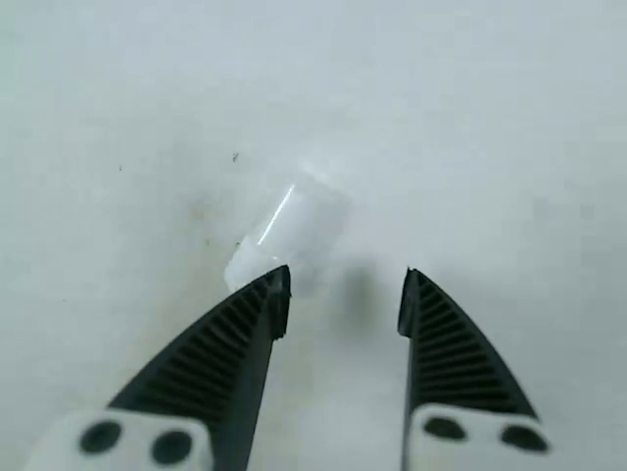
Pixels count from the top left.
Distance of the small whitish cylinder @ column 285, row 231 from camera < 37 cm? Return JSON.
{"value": true}
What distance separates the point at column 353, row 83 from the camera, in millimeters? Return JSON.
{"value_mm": 132}
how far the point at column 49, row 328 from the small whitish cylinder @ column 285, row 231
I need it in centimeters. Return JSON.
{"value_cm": 11.0}
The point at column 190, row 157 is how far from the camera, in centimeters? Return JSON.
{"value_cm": 14.6}
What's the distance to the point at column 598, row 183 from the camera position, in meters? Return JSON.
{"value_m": 0.136}
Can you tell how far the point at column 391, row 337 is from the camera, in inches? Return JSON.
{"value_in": 6.6}
